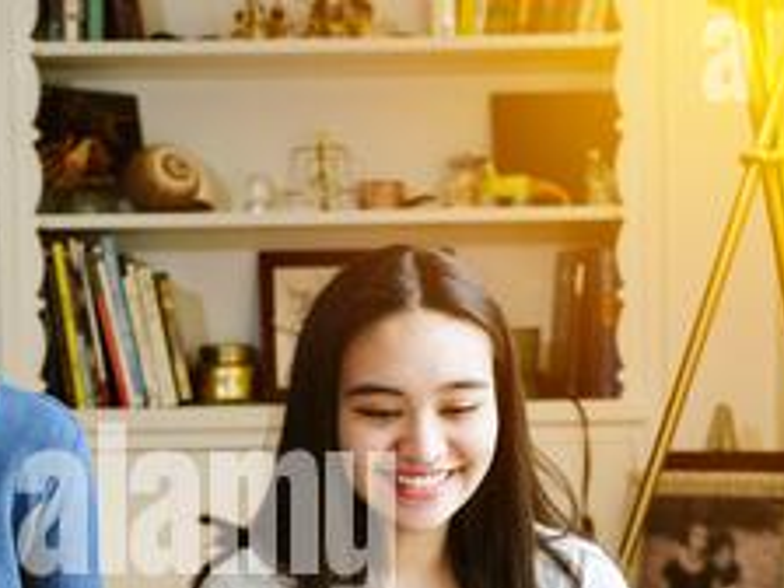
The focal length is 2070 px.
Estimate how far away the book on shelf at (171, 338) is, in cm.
349.6
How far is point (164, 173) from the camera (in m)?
3.471
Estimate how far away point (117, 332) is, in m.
3.465
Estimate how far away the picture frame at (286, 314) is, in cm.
359.0
